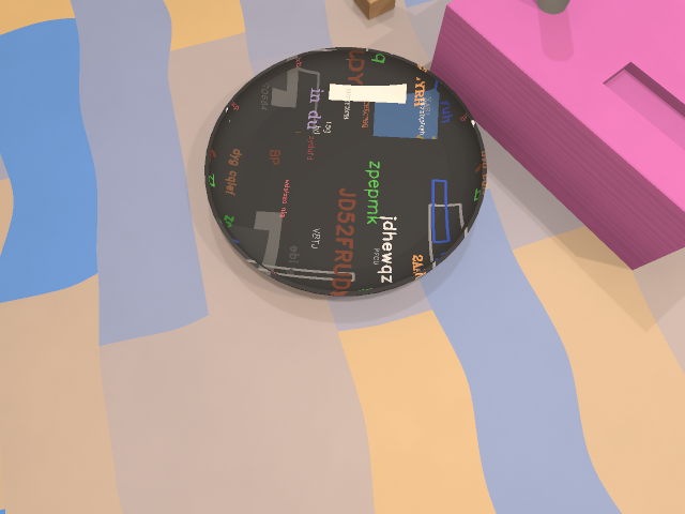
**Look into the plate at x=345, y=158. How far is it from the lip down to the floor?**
approximately 1.4 centimeters

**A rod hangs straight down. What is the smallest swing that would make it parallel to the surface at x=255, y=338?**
approximately 90°

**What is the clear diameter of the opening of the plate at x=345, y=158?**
approximately 16.2 centimeters

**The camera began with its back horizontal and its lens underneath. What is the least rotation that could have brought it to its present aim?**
approximately 18°

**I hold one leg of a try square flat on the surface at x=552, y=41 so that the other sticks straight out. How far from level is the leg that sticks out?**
approximately 90°

